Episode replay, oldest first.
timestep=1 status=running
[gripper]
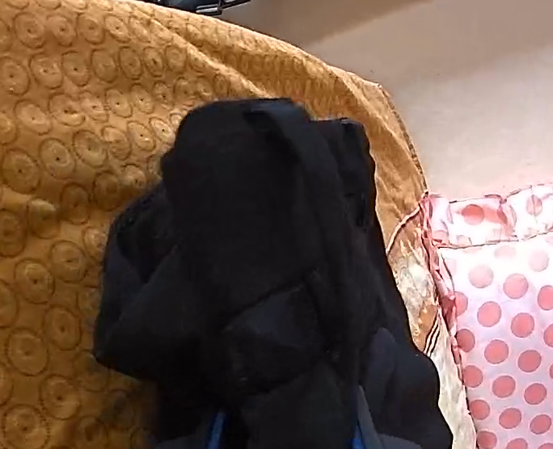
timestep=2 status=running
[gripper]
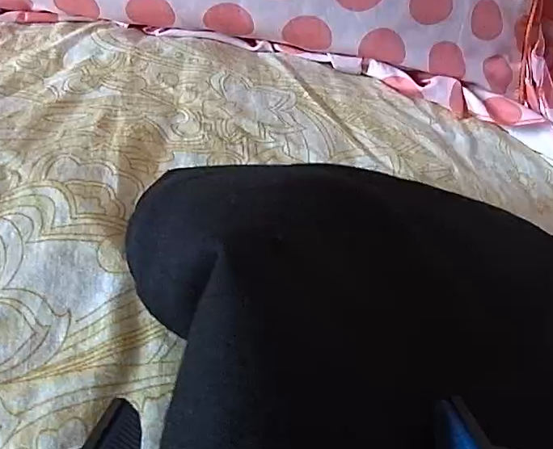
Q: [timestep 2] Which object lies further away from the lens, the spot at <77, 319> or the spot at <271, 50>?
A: The spot at <271, 50>, it's more distant.
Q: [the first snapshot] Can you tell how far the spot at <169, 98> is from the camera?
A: 0.178m, roughly.
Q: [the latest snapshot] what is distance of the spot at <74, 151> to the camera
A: About 0.194m.
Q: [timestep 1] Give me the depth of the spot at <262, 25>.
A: Its depth is about 0.695m.
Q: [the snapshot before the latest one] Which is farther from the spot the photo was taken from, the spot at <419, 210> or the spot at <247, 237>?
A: The spot at <419, 210> is more distant.
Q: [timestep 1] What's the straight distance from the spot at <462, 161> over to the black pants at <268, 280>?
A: Best guess: 0.595m.
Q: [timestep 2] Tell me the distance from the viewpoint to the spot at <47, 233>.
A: The camera is 0.167m from the spot at <47, 233>.
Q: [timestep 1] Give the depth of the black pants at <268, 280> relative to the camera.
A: Its depth is about 0.100m.
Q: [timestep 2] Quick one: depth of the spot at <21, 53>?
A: Somewhere near 0.237m.
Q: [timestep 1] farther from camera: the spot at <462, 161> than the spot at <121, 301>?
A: Yep
